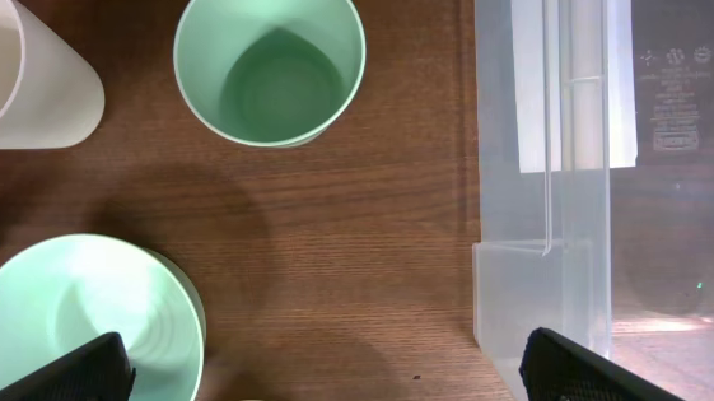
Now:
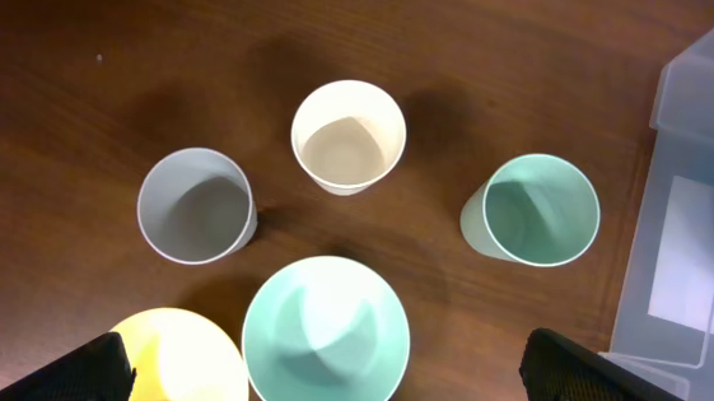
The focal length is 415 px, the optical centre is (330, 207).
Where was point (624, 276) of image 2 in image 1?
[484, 99]
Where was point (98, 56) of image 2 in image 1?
out of view
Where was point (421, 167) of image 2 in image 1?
[167, 62]
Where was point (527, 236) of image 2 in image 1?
[332, 93]
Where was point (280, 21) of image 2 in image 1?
out of view
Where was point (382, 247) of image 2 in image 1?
[157, 191]
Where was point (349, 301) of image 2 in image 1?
[139, 277]
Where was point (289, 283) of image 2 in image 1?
[40, 290]
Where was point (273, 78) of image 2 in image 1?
out of view
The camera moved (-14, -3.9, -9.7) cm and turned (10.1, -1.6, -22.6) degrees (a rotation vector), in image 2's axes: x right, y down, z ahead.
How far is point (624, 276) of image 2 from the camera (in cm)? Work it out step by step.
In image 1: (484, 99)
Lens distortion: small
With the camera's turn undone = (484, 99) rotated by (-10.1, 1.6, 22.6) degrees = (510, 240)
Parallax in x = 510 - 624 = -114 px
Pixels from centre = 510 - 330 = 180 px
Depth = (focal length × move right - pixels from centre × move ahead) / parallax = (415 × (-14) - 180 × (-9.7)) / (-114) = (-5810 - (-1746)) / (-114) = -4064 / (-114) = 35.6 cm
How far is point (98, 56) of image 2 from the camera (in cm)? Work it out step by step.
In image 1: out of view, so can't triangulate
Depth by eye ≈ 38.5 cm
